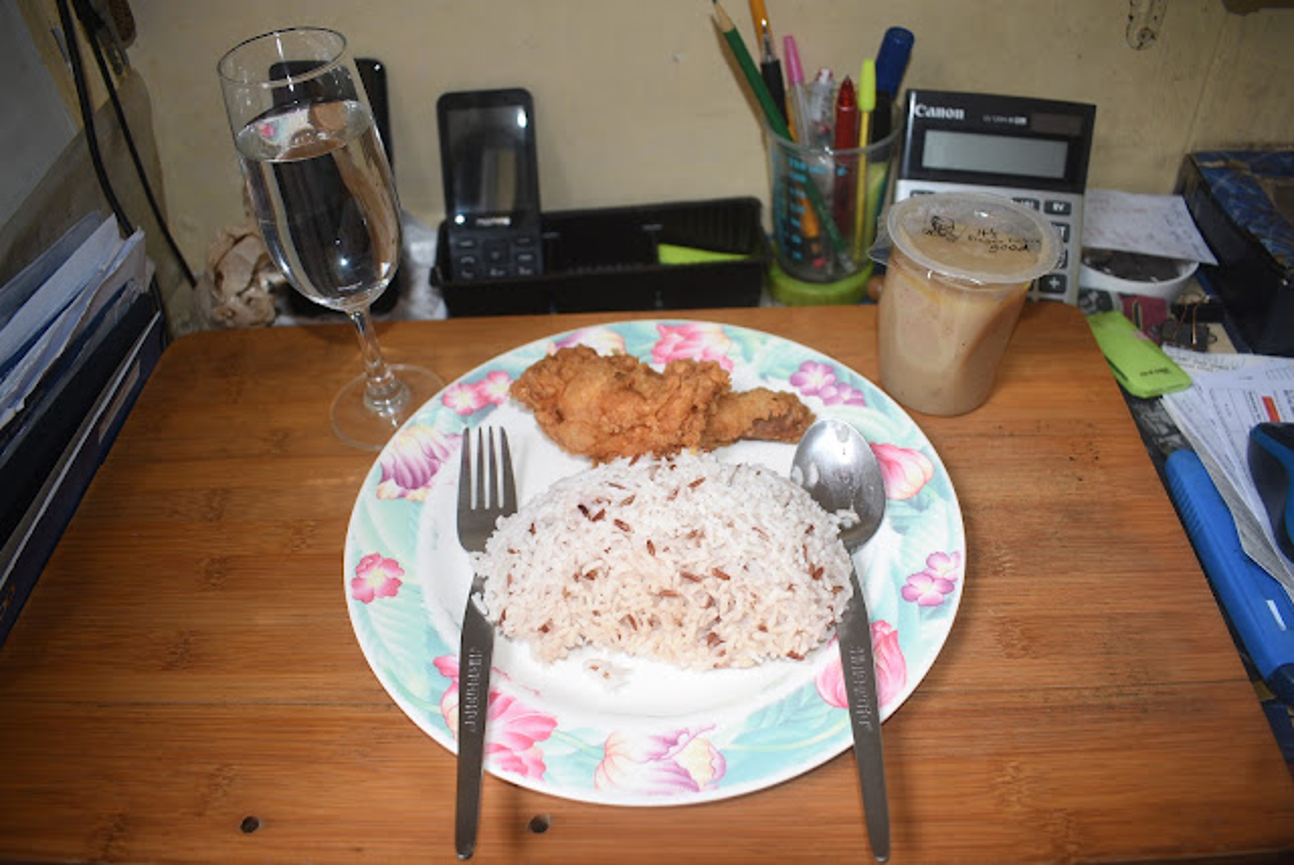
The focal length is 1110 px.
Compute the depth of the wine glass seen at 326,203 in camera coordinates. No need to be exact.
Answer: 46 cm.
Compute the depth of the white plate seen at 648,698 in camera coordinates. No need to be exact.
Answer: 43 cm.
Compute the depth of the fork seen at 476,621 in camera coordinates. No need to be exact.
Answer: 44 cm.
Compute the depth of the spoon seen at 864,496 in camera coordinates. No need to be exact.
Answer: 48 cm.
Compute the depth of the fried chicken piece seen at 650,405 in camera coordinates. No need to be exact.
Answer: 50 cm.
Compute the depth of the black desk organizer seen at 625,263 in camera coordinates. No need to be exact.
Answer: 68 cm.
